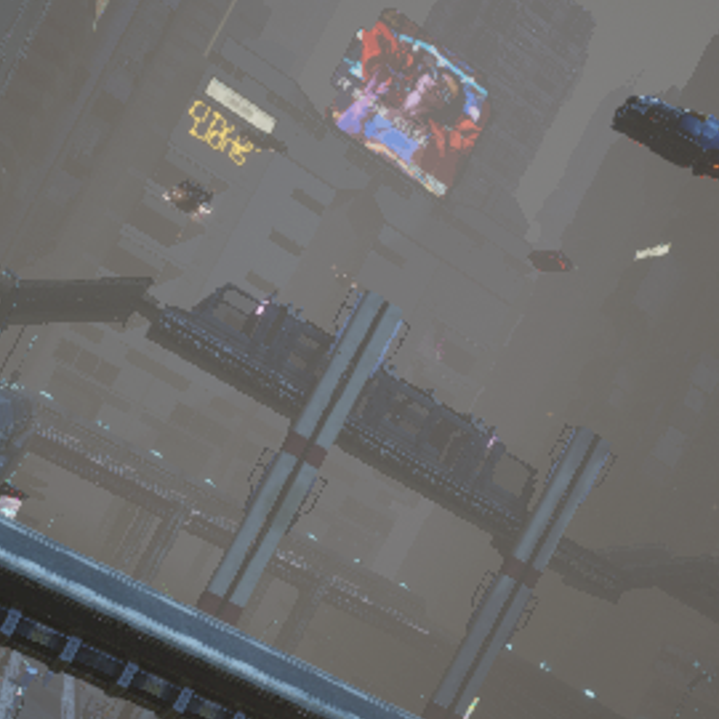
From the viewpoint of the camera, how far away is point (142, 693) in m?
17.2

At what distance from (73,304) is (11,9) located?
30.2 metres

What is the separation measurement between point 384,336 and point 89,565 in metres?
26.1

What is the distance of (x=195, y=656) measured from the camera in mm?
16750

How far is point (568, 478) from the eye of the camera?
47191 millimetres

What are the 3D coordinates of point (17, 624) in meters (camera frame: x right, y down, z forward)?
(-7.06, 5.48, 16.25)

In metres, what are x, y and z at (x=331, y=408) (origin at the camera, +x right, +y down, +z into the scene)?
(-1.59, 2.80, 42.88)

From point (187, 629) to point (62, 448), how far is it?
48.8m

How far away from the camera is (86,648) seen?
1668 centimetres

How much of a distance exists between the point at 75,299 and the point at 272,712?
2797 cm

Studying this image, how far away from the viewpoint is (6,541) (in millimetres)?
17448

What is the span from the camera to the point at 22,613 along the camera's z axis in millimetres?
16413

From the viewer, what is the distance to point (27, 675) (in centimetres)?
3083

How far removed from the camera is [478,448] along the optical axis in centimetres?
4682

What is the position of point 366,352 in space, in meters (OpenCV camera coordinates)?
(0.11, 0.06, 43.67)

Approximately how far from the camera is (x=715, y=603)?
51.4 m
